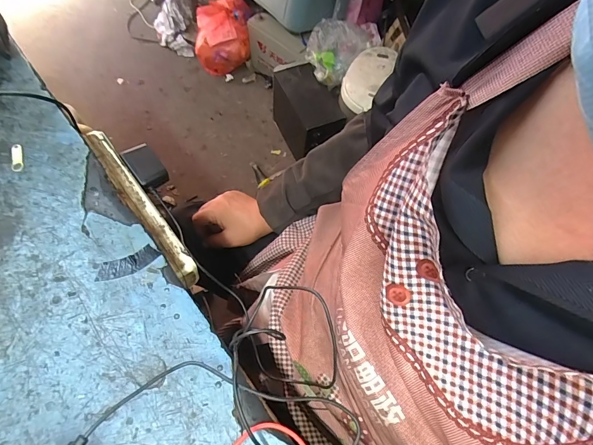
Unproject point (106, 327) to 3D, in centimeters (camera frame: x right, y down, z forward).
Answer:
(-16.0, 8.8, 29.3)

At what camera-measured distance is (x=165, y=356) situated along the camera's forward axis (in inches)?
11.33

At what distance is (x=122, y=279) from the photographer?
31.2cm

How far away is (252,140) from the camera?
4.626ft

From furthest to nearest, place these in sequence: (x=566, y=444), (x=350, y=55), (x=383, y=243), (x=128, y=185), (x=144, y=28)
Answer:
(x=144, y=28) > (x=350, y=55) > (x=128, y=185) > (x=383, y=243) > (x=566, y=444)

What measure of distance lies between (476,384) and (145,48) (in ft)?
6.169

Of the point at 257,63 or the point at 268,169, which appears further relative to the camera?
the point at 257,63

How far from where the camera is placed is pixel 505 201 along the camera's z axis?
212mm

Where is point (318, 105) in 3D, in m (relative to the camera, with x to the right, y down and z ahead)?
(0.075, -0.426, 1.317)

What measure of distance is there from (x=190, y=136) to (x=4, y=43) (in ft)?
3.340

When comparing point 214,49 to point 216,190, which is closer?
point 216,190

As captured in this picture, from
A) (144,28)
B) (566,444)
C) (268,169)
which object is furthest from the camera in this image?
(144,28)

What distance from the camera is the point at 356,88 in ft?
3.637

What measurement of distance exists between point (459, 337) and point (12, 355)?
0.335m

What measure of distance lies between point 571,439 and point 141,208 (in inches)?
14.77

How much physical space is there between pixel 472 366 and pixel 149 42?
1897 millimetres

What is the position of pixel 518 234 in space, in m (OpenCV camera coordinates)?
(0.122, 0.007, 0.204)

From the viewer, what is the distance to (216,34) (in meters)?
1.453

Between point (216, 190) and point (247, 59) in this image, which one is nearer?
point (216, 190)

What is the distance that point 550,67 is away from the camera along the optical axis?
18.5 centimetres

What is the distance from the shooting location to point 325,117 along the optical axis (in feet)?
4.500

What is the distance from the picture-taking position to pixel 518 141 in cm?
20.5

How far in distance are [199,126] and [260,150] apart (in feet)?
0.911
